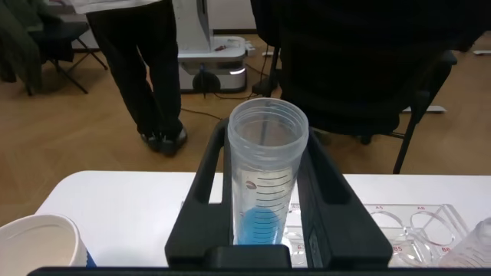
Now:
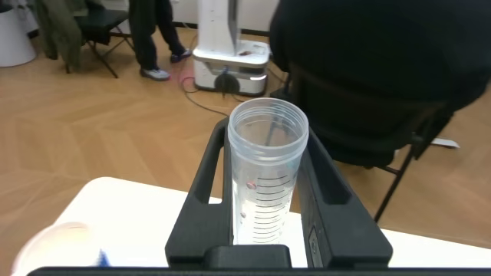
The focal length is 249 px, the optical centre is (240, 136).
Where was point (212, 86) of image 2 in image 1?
[191, 87]
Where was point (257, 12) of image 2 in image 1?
[224, 11]
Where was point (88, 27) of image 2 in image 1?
[45, 41]
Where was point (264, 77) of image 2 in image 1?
[243, 70]
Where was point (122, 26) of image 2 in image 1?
[85, 39]
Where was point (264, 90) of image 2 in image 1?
[245, 83]
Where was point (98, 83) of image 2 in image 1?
[66, 101]
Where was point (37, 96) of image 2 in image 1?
out of view
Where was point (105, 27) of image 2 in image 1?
[64, 38]
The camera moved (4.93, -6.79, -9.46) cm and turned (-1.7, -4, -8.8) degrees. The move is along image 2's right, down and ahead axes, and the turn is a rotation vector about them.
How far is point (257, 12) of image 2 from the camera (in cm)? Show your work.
Same point in image 1: (224, 11)
Lens distortion: small
Without the rotation = (224, 11) rotated by (1.7, 4, 8.8) degrees = (261, 2)
Disparity in y = 2 − 12 = -10 px
Pixels from centre = 2 − 136 = -134 px
Depth = (focal length × move down − pixels from centre × move ahead) / disparity = (249 × (-6.79) − (-134) × (-9.46)) / (-10) = (-1690.71 − 1267.64) / (-10) = -2958.35 / (-10) = 295.8 cm
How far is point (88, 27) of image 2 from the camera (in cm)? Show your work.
Same point in image 1: (45, 41)
Lens distortion: small
Without the rotation = (45, 41) rotated by (1.7, 4, 8.8) degrees = (86, 11)
Disparity in y = 11 − 27 = -16 px
Pixels from centre = 11 − 136 = -125 px
Depth = (focal length × move down − pixels from centre × move ahead) / disparity = (249 × (-6.79) − (-125) × (-9.46)) / (-16) = (-1690.71 − 1182.5) / (-16) = -2873.21 / (-16) = 179.6 cm
